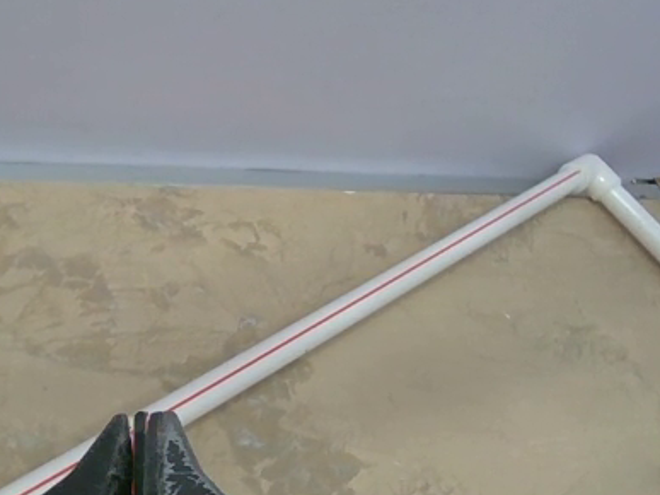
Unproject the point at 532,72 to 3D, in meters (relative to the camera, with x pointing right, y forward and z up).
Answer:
(0.177, 0.721, 0.156)

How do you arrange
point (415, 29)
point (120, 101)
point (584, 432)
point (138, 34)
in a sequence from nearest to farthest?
point (138, 34), point (120, 101), point (415, 29), point (584, 432)

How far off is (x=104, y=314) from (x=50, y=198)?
11.7 centimetres

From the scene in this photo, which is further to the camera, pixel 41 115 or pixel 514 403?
pixel 514 403

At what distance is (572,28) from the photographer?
0.686 m

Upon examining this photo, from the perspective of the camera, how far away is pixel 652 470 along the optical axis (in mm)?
678

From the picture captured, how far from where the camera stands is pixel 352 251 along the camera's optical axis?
2.244 feet

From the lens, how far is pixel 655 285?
2.719ft

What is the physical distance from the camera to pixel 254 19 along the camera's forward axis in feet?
1.848

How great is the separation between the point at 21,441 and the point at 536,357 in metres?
0.458

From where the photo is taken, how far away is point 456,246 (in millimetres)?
713

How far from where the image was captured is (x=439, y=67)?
0.675m

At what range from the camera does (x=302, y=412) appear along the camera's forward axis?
1.850ft

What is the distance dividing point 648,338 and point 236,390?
44.9 centimetres

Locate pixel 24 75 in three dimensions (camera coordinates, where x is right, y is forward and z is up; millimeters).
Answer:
(-231, 534, 131)

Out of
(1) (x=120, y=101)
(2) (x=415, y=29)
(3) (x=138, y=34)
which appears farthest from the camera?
(2) (x=415, y=29)

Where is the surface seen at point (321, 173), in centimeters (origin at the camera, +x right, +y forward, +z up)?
(-1.2, 73.8, 7.2)

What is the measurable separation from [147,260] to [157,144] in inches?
4.57

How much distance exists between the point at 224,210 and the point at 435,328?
213 millimetres

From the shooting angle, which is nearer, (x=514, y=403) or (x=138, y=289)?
(x=138, y=289)

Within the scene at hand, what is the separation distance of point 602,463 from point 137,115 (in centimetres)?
49.1

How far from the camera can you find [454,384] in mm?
642
